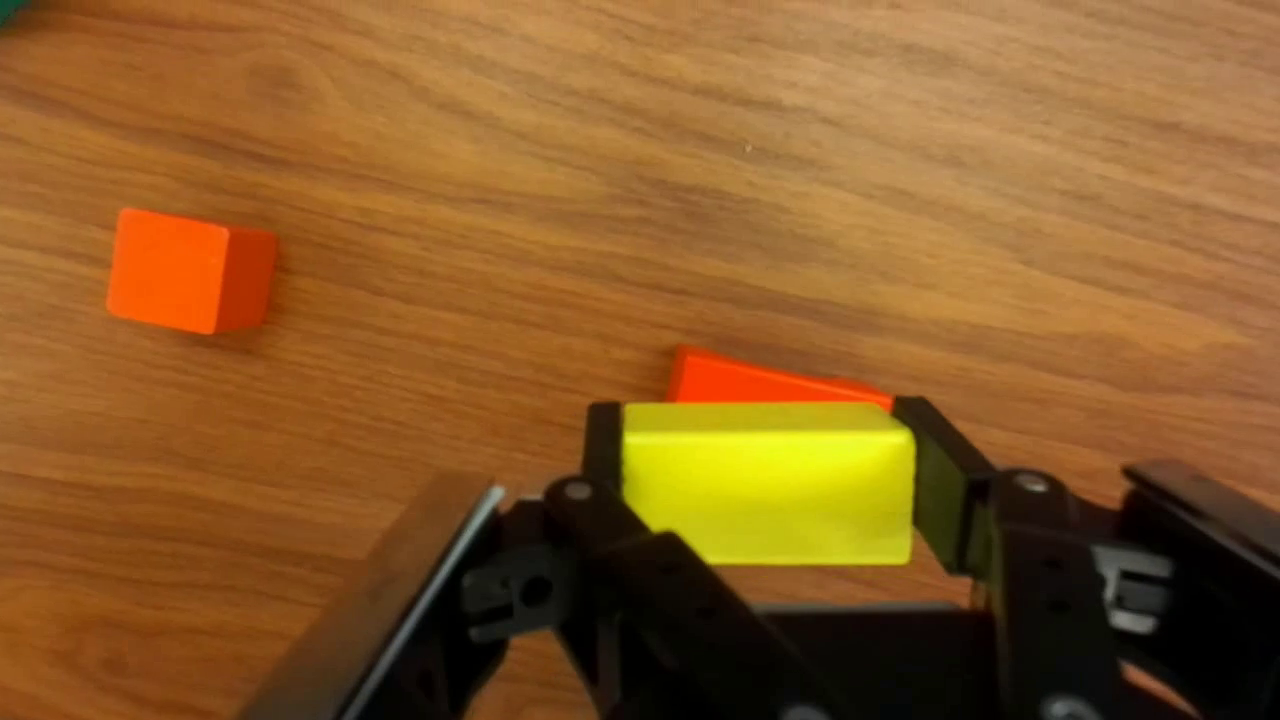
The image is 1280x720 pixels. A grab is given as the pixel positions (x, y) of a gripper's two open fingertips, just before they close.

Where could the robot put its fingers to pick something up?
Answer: [[158, 349], [291, 200]]

